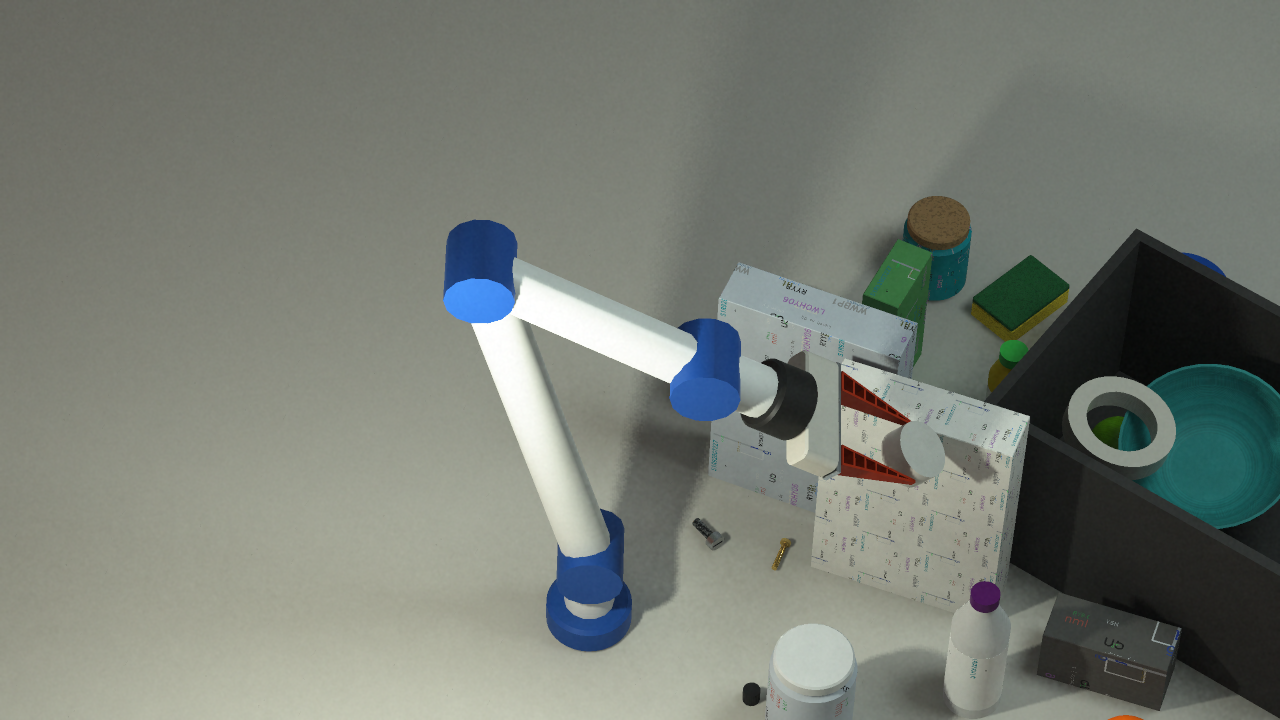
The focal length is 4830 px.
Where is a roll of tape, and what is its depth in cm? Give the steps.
Location: (1130, 401)
Edges: (1072, 395), (1169, 450)
Size in pixels = √((1169 − 1072)² + (450 − 395)²) = 112 px
True size ≈ 11.5 cm
Depth = focal length × true size / size in pixels = 4830 × 11.5 / 112 = 495.9 cm
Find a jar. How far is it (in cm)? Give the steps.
Location: (944, 240)
Edges: (937, 196), (937, 300)
Size in pixels = 300 − 196 = 104 px
True size ≈ 11.6 cm
Depth = focal length × true size / size in pixels = 4830 × 11.6 / 104 = 538.7 cm
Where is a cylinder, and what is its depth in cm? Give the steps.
Location: (914, 452)
Edges: (899, 427), (927, 480)
Size in pixels = √((927 − 899)² + (480 − 427)²) = 60 px
True size ≈ 5.9 cm
Depth = focal length × true size / size in pixels = 4830 × 5.9 / 60 = 474.9 cm
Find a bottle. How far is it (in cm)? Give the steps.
Location: (977, 654)
Edges: (949, 645), (1006, 654)
Size in pixels = √((1006 − 949)² + (654 − 645)²) = 58 px
True size ≈ 5.8 cm
Depth = focal length × true size / size in pixels = 4830 × 5.8 / 58 = 483.0 cm
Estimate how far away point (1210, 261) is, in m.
5.319
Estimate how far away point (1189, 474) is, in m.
5.051
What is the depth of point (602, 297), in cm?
461.0
